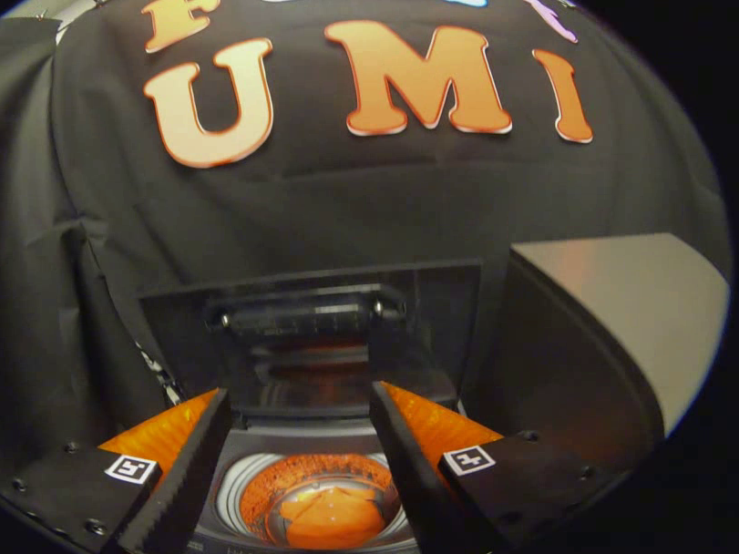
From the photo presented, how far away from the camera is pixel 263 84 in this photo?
17.72 inches

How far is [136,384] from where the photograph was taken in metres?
0.646

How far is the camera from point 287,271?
0.656 m

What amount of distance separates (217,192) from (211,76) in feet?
1.078

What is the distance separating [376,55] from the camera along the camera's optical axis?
43.4cm

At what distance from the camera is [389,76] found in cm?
46.0

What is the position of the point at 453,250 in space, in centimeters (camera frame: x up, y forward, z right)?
(6.7, 65.0, 19.4)

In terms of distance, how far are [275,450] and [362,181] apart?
644 millimetres

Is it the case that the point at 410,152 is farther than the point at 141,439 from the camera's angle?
Yes

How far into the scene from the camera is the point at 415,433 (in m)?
0.101

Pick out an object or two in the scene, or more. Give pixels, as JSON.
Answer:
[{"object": "drum", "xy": [315, 499]}, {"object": "lid", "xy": [308, 335]}, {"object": "grey box", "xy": [618, 317]}]

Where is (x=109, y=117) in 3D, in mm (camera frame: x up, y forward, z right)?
(487, 412, -633)

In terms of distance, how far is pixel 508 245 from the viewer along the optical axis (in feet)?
2.143

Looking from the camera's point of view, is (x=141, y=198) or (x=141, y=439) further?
(x=141, y=198)

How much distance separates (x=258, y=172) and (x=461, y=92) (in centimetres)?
49.2

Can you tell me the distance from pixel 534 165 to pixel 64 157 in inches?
47.87

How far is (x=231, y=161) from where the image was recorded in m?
0.530
